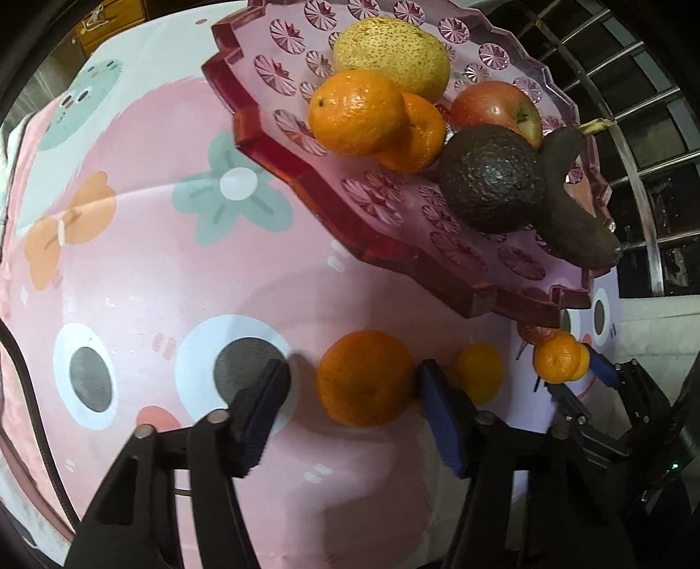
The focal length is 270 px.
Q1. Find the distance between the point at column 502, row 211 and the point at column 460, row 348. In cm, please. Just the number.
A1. 9.0

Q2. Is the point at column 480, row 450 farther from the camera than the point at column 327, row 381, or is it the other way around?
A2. point at column 327, row 381

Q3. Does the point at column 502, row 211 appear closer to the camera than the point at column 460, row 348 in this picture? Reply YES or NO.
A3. YES

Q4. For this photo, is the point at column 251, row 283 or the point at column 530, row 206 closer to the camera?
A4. point at column 530, row 206

